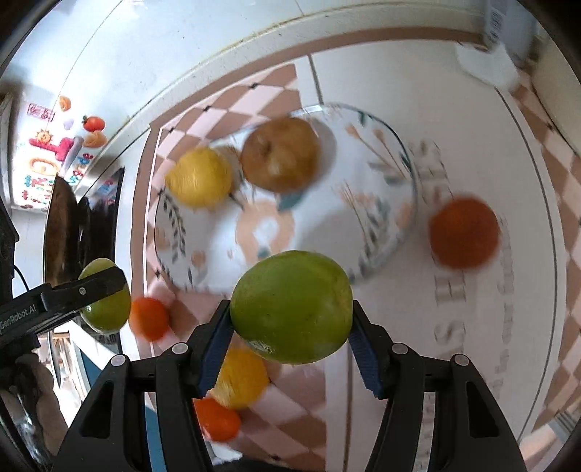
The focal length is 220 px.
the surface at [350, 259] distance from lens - 165mm
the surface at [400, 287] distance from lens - 163mm
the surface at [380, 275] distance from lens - 171mm
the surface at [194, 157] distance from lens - 178mm
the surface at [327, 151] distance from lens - 189mm
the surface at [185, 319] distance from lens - 249mm
